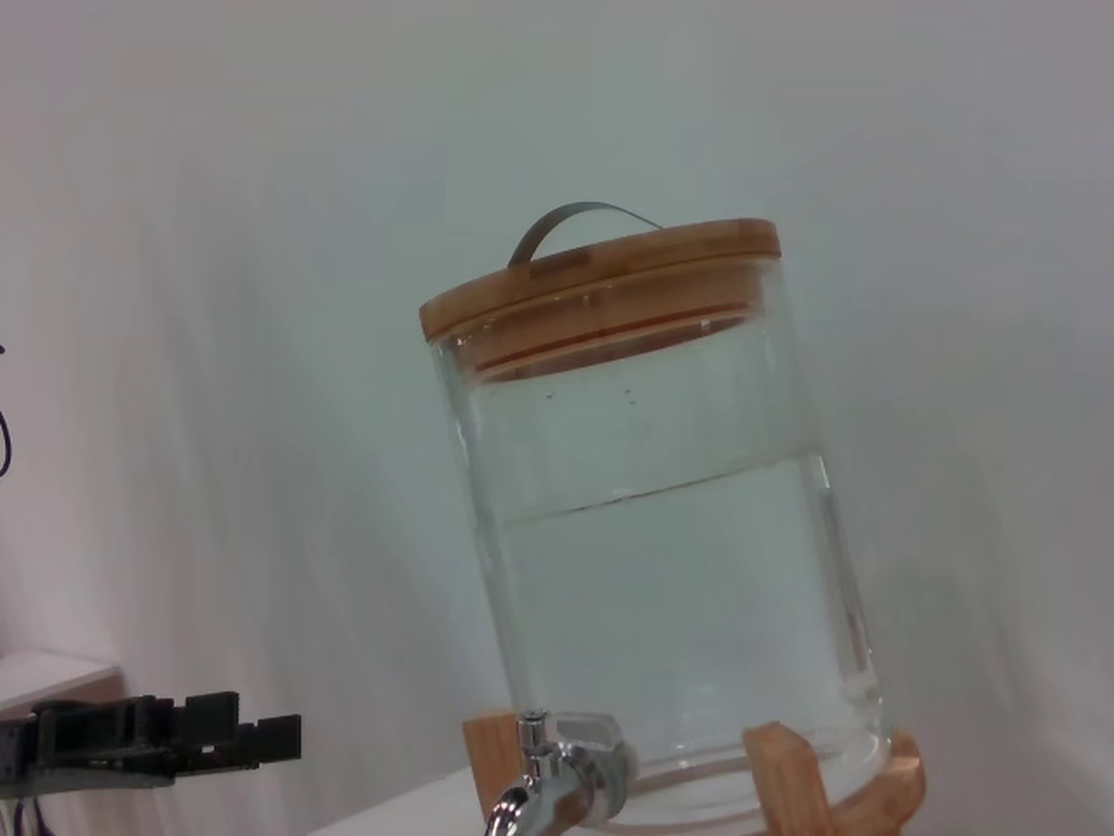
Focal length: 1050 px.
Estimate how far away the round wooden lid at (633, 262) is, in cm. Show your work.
True size ~ 14.3 cm
Edge pixels: (419, 314), (775, 229)
Size in the image = sqrt((775 - 419)**2 + (314 - 229)**2) = 366 px
Distance from the camera = focal length * true size / size in the image = 1050 * 14.3 / 366 = 41.0 cm
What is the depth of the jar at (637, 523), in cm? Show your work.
True size ~ 13.8 cm
Edge pixels: (481, 558), (828, 481)
Size in the image = sqrt((828 - 481)**2 + (558 - 481)**2) = 355 px
Distance from the camera = focal length * true size / size in the image = 1050 * 13.8 / 355 = 40.8 cm
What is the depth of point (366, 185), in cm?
86.1
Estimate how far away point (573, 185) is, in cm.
68.7
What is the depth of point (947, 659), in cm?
53.9
